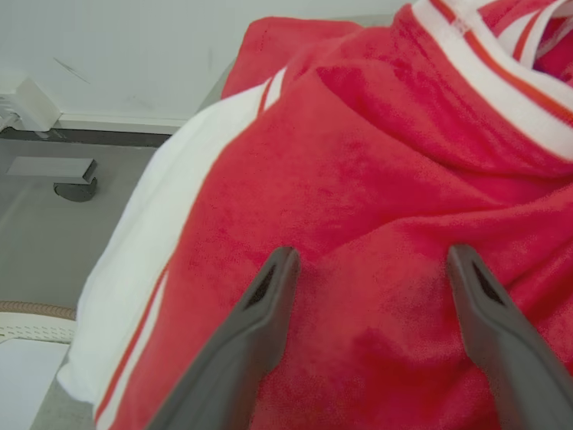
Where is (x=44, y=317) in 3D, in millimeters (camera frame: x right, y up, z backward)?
(-265, -114, -473)

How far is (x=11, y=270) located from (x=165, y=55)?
1.436ft

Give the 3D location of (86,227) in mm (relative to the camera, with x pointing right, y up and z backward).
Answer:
(-331, -20, -709)

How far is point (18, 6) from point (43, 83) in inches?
6.68

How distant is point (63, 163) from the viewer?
70.2 centimetres

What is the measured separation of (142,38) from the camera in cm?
55.5

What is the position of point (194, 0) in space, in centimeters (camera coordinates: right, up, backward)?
(-10.9, 25.9, -46.8)

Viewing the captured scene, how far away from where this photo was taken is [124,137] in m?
0.772

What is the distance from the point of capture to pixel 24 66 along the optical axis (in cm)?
69.4

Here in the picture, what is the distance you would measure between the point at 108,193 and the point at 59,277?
6.44 inches

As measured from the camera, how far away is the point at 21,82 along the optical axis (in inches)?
27.73

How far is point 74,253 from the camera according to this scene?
681mm

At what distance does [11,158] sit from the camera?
73.2 centimetres

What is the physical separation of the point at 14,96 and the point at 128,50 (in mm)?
249

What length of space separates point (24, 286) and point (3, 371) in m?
0.190

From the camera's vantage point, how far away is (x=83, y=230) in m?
0.706

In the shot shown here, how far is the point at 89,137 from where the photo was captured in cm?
79.0

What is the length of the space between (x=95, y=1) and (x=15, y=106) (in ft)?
0.971
